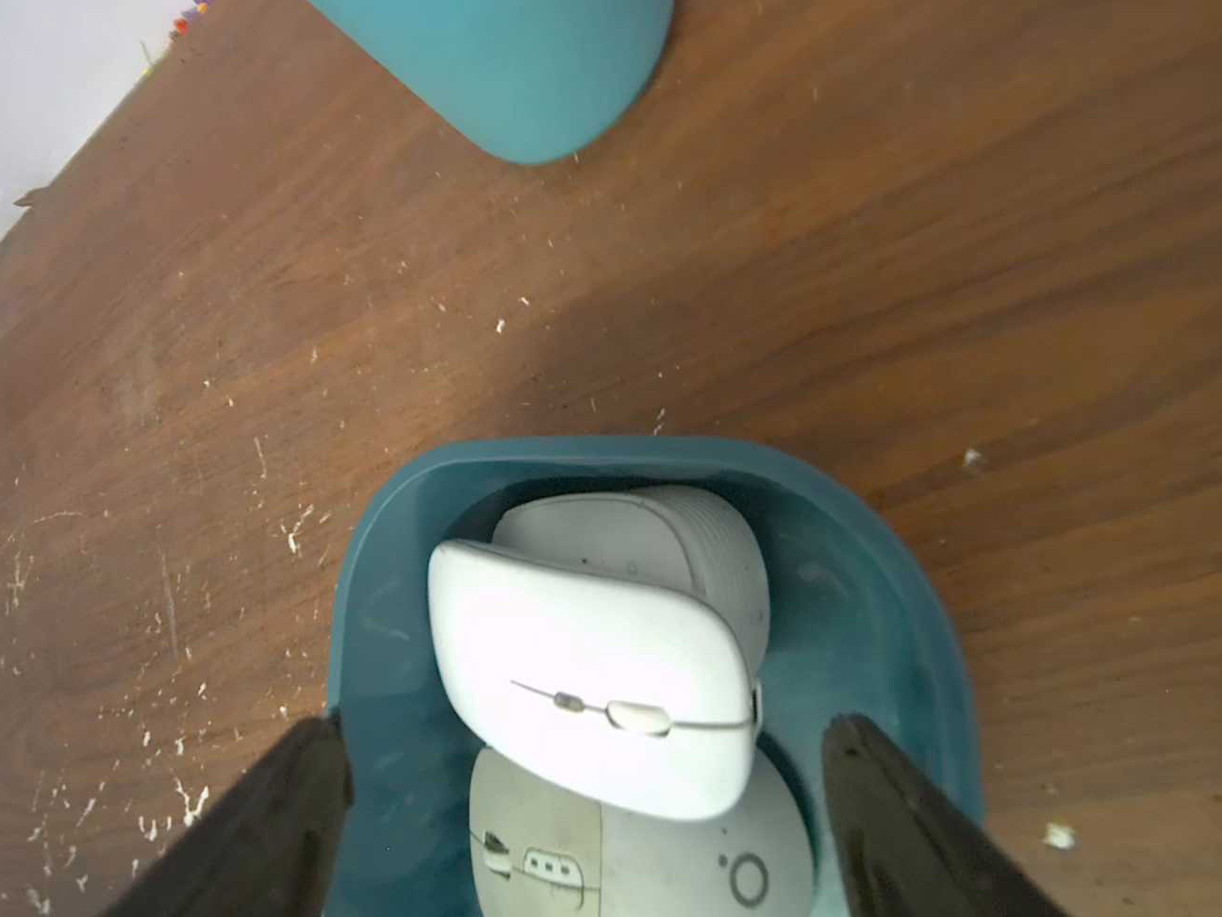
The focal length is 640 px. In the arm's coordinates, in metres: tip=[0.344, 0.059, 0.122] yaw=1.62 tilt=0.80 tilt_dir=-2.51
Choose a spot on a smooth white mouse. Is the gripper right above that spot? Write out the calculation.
Smooth white mouse: pixel (596, 679)
Going straight down, the gripper lands at: (699, 680)
Error right in the image: about -0.026 m
Error up in the image: about -0.003 m
Image right, in the arm's axes = (cos(yaw), sin(yaw)) = (cos(1.62), sin(1.62)) = (-0.049, 0.999)
Image up, in the arm's axes = (-sin(yaw), cos(yaw)) = (-0.999, -0.049)
Move = error right * image right + error up * image up = -0.026 * (-0.049, 0.999) + (-0.003) * (-0.999, -0.049) = (0.004, -0.026) m
Goal = tip + move = (0.344, 0.059) + (0.004, -0.026) = (0.348, 0.033) m
Distance to move = sqrt(0.004^2 + (-0.026)^2) = 0.026 m
Lined up (within 0.02 m)? 0.026 >= 0.02, so no
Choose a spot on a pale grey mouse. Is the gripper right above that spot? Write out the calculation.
Pale grey mouse: pixel (645, 877)
Going straight down, the gripper lands at: (699, 680)
Error right in the image: about -0.024 m
Error up in the image: about -0.051 m
Image right, in the arm's axes = (cos(yaw), sin(yaw)) = (cos(1.62), sin(1.62)) = (-0.049, 0.999)
Image up, in the arm's axes = (-sin(yaw), cos(yaw)) = (-0.999, -0.049)
Move = error right * image right + error up * image up = -0.024 * (-0.049, 0.999) + (-0.051) * (-0.999, -0.049) = (0.052, -0.021) m
Goal = tip + move = (0.344, 0.059) + (0.052, -0.021) = (0.396, 0.038) m
Distance to move = sqrt(0.052^2 + (-0.021)^2) = 0.056 m
Lined up (within 0.02 m)? 0.056 >= 0.02, so no
